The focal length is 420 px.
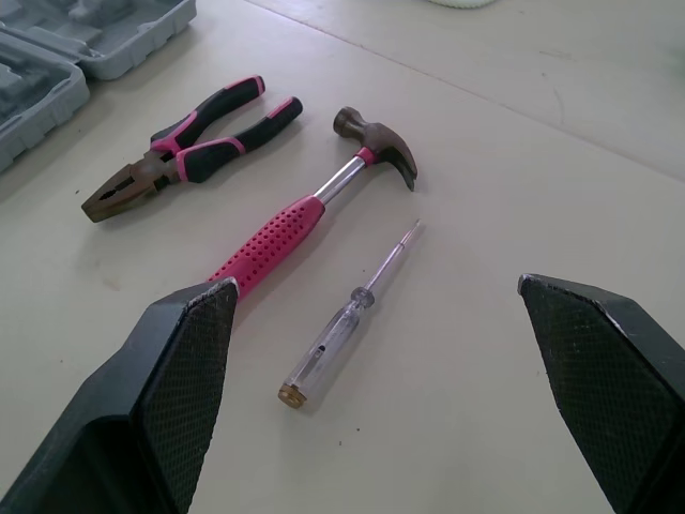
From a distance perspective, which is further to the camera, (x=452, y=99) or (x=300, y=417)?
(x=452, y=99)

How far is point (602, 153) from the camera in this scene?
29.0 cm

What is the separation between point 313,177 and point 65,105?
0.18 m

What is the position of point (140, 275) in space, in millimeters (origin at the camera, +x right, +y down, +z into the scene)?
(-107, 10, 220)

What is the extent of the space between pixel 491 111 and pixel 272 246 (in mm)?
198

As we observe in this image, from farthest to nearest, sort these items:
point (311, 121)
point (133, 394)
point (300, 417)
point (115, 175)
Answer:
point (311, 121)
point (115, 175)
point (300, 417)
point (133, 394)

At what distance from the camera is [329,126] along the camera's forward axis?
0.942ft

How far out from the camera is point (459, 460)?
16.6 cm

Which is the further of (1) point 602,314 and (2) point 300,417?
(2) point 300,417

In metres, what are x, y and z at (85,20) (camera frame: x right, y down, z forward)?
(-0.215, -0.195, 0.344)

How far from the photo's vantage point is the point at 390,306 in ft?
0.70

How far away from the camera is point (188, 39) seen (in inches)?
13.53

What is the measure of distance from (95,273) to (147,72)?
0.582ft

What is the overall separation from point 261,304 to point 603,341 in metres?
0.17

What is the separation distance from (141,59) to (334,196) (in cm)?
20.6

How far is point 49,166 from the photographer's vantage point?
260mm

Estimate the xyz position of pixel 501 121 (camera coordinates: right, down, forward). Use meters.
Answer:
(0.114, -0.098, 0.302)

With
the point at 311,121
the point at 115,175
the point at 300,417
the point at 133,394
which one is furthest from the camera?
the point at 311,121

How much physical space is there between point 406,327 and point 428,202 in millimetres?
84

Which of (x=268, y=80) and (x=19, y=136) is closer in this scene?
(x=19, y=136)

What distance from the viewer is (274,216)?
0.23 m

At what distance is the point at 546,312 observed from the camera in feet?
0.30

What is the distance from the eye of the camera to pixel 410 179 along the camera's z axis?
26.1cm
